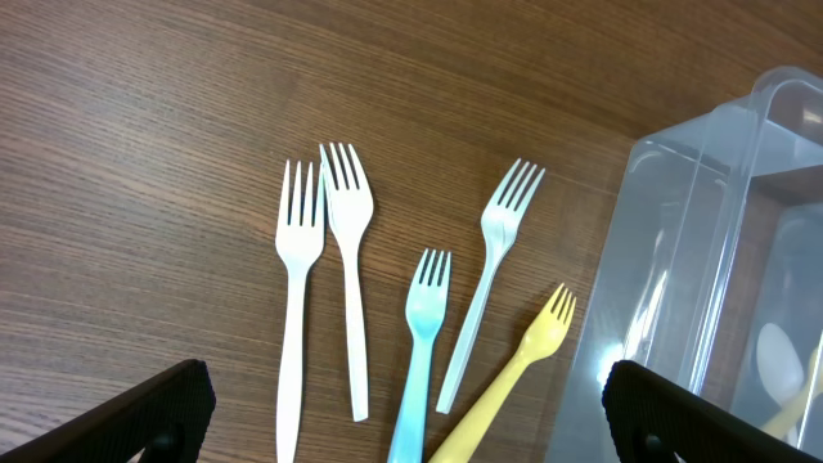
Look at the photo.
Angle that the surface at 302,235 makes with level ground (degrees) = 3°
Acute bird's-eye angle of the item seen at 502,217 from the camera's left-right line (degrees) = 66°
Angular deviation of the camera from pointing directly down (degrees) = 14°
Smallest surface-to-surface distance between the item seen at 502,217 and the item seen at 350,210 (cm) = 4.3 centimetres
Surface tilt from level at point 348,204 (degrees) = 4°
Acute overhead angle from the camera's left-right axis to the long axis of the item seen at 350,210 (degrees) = 83°
